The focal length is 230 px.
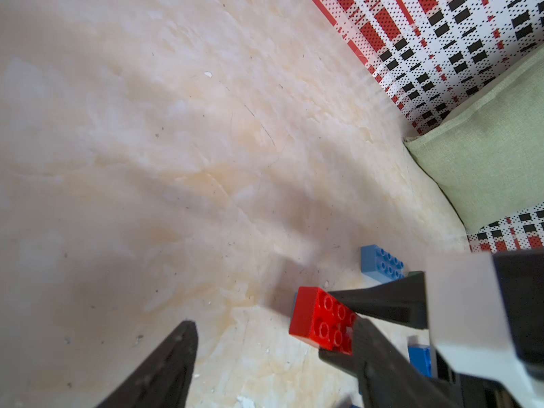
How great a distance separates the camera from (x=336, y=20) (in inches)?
18.13

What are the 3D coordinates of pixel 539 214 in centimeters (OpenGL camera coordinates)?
(72.4, -2.5, -61.2)

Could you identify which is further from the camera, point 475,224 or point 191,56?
point 475,224

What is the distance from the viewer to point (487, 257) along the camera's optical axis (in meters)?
0.076

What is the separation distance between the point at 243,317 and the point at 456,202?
0.681m

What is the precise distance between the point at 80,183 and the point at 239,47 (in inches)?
8.00

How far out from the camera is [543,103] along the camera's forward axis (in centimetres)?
40.4

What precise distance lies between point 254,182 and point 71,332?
14.9 cm

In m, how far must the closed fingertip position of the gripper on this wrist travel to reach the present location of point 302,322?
0.071

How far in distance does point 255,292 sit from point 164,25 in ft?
0.730

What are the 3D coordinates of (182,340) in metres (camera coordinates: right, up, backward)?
(-0.032, -0.046, -0.083)

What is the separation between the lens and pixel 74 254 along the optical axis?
121mm

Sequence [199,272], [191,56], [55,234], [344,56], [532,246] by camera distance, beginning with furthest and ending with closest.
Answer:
[532,246]
[344,56]
[191,56]
[199,272]
[55,234]

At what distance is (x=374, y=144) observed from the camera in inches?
16.15

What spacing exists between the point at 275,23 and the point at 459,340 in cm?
36.5

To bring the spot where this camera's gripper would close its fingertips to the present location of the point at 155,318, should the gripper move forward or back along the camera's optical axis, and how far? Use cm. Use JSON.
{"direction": "forward", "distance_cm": 4.0}

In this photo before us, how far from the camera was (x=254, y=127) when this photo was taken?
0.231 meters

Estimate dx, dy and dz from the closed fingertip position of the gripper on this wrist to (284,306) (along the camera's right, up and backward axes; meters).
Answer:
(0.010, -0.031, -0.099)

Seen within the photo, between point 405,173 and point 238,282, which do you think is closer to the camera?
point 238,282

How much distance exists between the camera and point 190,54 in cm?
20.4

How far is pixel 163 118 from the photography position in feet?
0.563

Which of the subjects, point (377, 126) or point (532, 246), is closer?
point (377, 126)

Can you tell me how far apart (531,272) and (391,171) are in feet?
1.303

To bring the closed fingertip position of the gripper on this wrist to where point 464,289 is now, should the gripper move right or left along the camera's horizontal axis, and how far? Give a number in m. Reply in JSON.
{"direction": "right", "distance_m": 0.063}

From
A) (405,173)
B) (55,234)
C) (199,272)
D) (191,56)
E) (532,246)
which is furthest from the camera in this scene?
(532,246)

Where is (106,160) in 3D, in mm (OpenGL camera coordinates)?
(-101, 25, -141)

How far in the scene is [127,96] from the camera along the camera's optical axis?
6.27 inches
